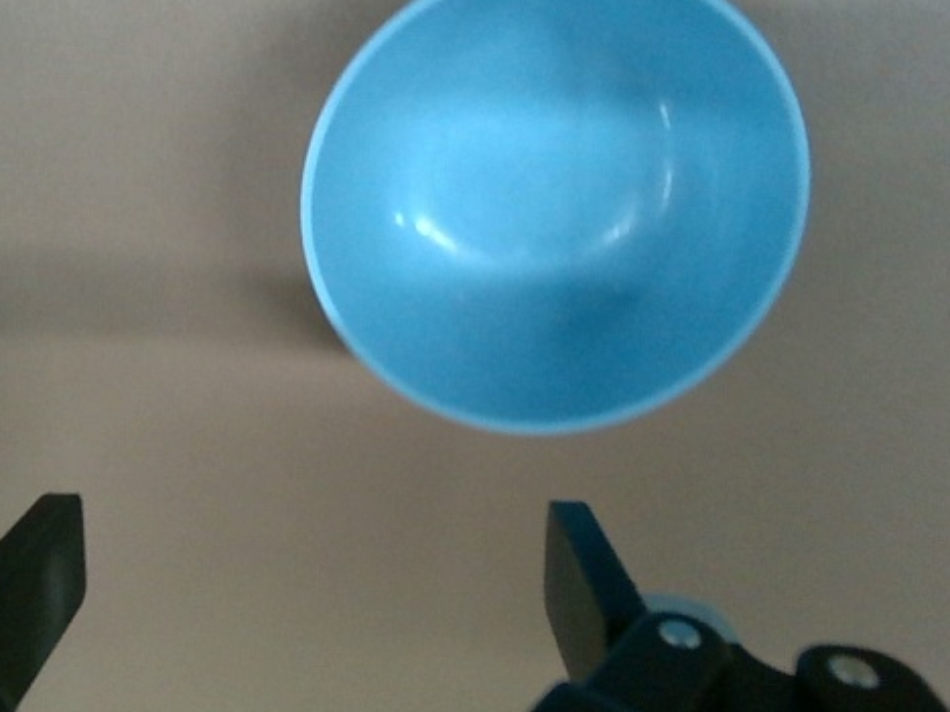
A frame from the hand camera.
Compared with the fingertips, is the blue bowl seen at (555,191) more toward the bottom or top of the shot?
top
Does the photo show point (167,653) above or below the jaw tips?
below
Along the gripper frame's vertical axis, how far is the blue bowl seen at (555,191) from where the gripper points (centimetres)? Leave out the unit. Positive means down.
-7.2
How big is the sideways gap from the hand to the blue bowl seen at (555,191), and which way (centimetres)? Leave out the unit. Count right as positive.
7.2
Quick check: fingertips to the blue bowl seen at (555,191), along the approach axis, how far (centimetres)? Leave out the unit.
10.2
